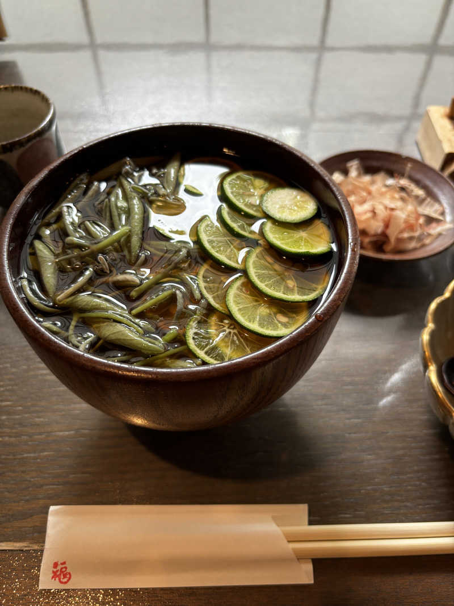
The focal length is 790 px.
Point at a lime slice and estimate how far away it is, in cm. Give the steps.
Pixel: (220, 338)
Edges: (186, 333), (272, 342)
Span in pixels = √((272 - 186)² + (342 - 333)²) = 86 px
Physical span ≈ 3.8 cm
Distance from the camera = focal length · physical span / span in pixels = 790 · 3.8 / 86 = 34.9 cm
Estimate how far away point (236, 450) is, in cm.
38.1
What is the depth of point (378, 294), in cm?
45.0
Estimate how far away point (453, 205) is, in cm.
46.9
